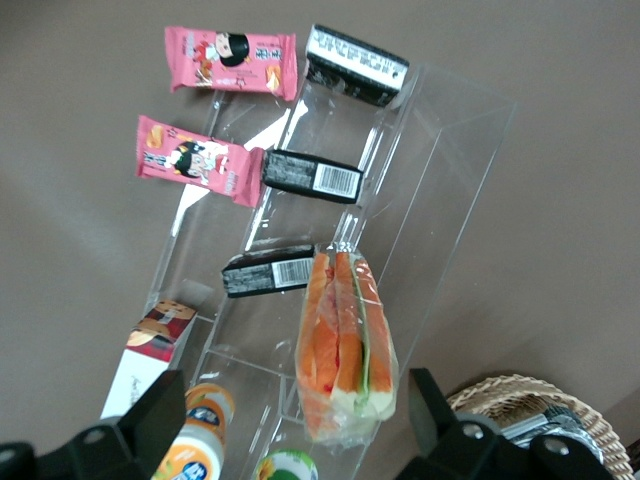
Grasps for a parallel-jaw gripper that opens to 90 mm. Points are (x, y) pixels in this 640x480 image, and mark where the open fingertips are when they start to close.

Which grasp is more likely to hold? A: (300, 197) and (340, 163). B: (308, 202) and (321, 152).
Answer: B

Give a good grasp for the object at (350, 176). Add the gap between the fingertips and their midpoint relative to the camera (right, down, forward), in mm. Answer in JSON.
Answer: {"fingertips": [[305, 208], [319, 145]], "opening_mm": 52, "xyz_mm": [-10, -52, 315]}

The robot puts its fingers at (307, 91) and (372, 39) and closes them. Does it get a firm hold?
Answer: Yes

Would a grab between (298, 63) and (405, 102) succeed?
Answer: Yes

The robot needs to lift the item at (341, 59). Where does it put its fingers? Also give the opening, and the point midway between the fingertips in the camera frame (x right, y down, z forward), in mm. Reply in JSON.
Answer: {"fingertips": [[334, 116], [361, 27]], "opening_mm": 71, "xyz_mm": [18, -133, 303]}

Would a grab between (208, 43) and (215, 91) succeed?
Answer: No

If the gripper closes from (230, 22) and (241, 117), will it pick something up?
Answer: Yes

